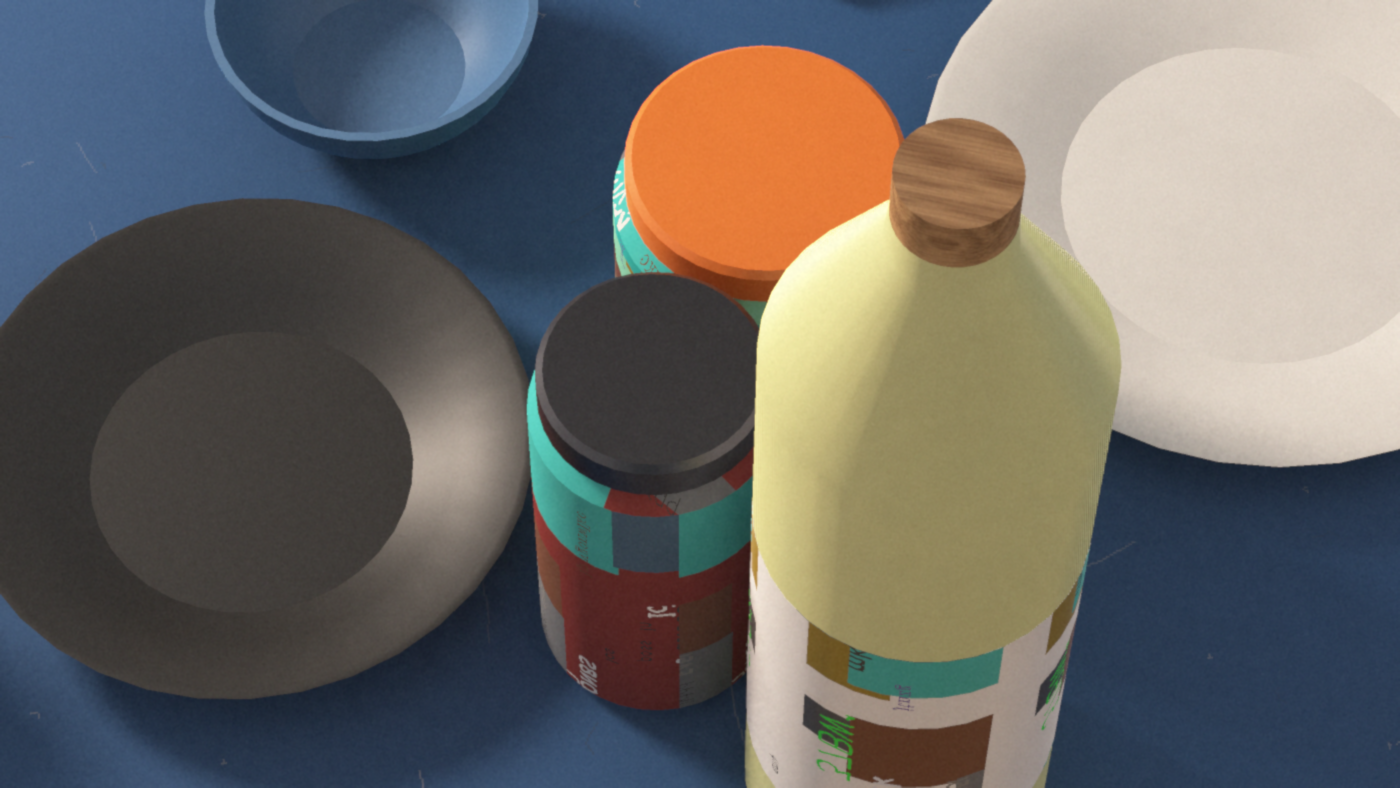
Between the jar at <646, 488> and the bowl at <370, 67>, the one lying at greater depth is the bowl.
Comparing the point at <686, 307> and the point at <263, 62>, the smaller distance from the camera belongs to the point at <686, 307>.
Between the bottle at <924, 483> and the plate at <254, 448>, the one closer to the camera is the bottle.
